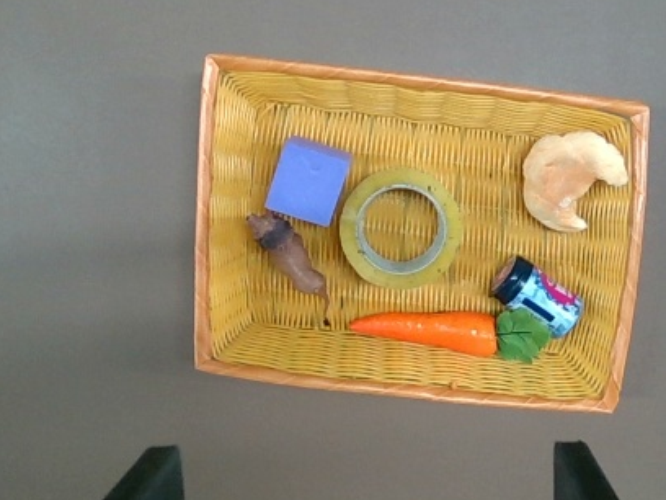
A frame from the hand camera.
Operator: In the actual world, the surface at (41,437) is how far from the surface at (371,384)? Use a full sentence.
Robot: In the real scene, the surface at (41,437) and the surface at (371,384) are separated by 35.3 cm, point to point.
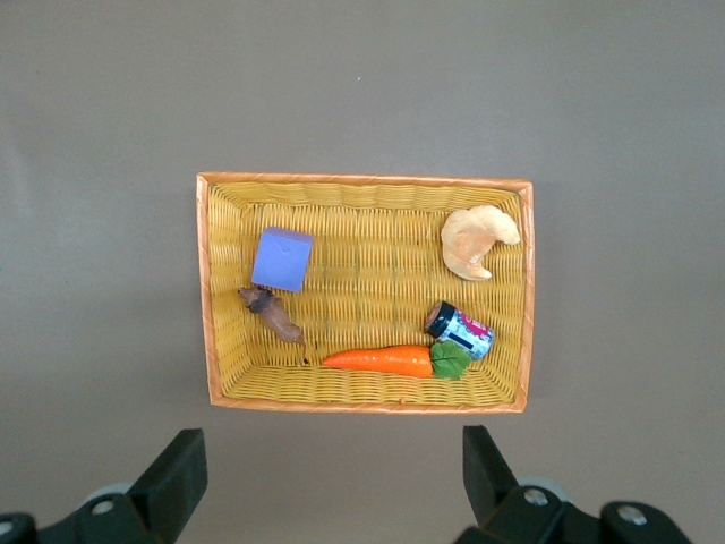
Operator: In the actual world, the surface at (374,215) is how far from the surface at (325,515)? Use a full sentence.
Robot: In the real scene, the surface at (374,215) and the surface at (325,515) are separated by 42.7 cm, point to point.
